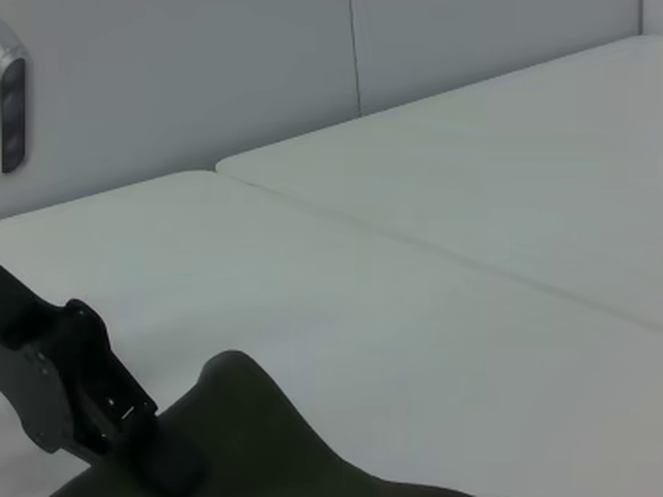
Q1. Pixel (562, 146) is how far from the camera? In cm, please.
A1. 90.2 centimetres.

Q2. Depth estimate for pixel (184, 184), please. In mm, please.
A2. 922 millimetres.

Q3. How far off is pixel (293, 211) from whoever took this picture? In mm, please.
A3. 824 millimetres.

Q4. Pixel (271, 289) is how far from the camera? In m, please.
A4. 0.686 metres.

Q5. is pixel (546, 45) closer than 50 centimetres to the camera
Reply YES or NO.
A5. NO.

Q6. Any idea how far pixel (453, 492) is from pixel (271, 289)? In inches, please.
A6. 10.5 inches.

